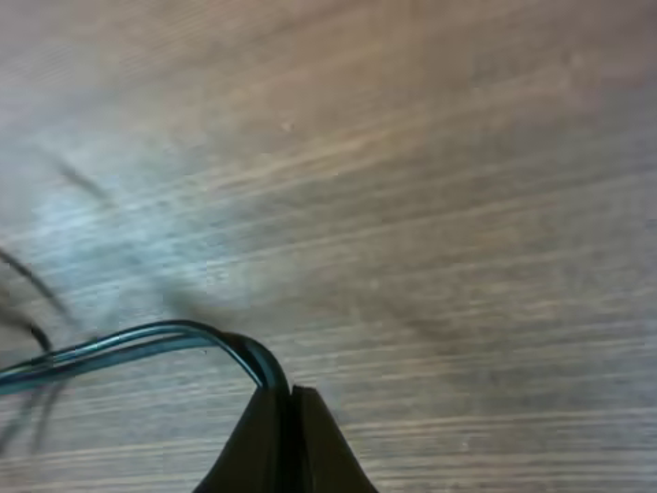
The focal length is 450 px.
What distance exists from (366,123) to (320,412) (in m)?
0.10

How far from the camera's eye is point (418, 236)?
145 mm

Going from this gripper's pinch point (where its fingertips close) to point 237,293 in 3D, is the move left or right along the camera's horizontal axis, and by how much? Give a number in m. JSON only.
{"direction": "left", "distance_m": 0.024}

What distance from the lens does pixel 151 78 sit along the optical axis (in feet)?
0.53

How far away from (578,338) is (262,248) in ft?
0.33

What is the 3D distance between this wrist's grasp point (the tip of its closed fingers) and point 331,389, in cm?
5.9

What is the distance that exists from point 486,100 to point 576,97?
0.97 inches

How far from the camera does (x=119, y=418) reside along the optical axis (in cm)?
16.8

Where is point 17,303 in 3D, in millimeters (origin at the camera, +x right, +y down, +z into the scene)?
(-132, 24, 176)

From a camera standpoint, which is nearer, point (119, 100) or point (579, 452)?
point (579, 452)

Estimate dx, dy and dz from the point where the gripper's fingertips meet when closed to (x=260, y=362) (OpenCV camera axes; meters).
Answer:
(-0.015, 0.006, 0.060)

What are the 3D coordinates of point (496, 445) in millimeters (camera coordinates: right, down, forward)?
(51, 62, 142)

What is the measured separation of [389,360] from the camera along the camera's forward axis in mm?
147

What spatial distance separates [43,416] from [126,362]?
49mm

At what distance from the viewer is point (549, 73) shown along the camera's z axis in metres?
0.14

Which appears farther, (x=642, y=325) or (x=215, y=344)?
(x=215, y=344)

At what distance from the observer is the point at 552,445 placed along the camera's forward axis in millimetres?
139

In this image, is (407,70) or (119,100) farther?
(119,100)

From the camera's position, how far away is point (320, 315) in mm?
151

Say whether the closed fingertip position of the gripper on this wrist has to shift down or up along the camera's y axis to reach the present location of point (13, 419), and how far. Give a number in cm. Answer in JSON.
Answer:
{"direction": "down", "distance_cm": 4.0}

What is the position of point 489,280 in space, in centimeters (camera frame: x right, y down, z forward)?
(4.9, 1.0, 14.1)

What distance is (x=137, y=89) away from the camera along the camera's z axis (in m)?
0.16

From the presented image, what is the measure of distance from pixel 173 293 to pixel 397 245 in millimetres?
84

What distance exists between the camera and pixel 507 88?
139 millimetres

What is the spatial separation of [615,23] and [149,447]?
0.685 ft
